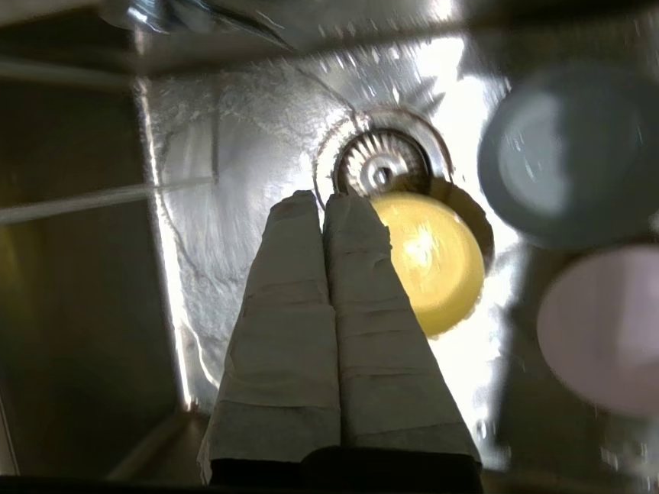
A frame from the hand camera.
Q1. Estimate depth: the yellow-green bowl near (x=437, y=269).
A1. About 372 mm.

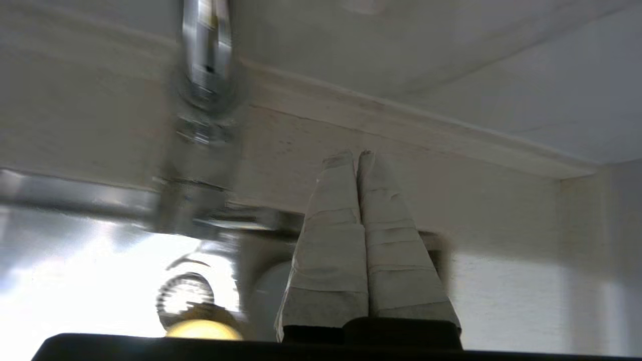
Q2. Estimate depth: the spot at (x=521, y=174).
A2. About 369 mm.

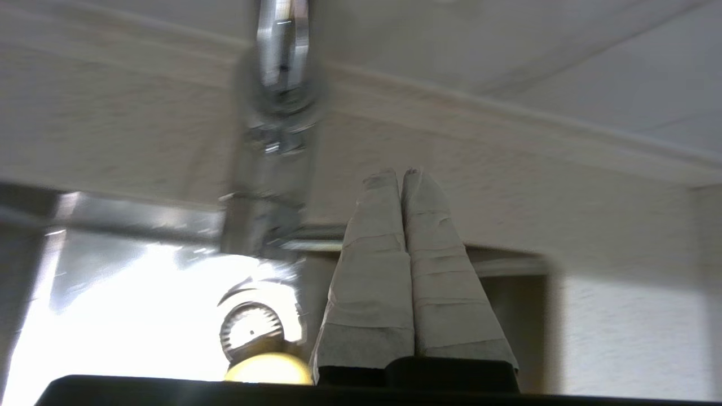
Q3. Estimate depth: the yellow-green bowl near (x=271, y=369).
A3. About 401 mm.

